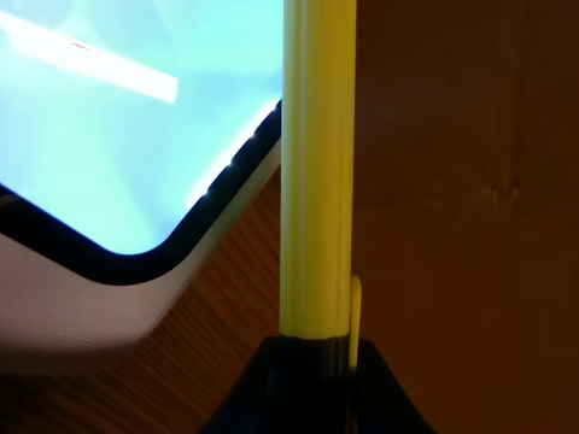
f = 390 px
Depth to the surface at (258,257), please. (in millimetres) 211 millimetres.
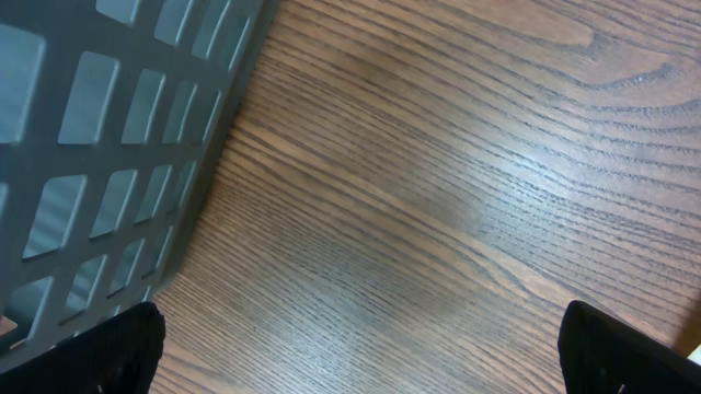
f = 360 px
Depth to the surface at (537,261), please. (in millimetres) 199 millimetres.
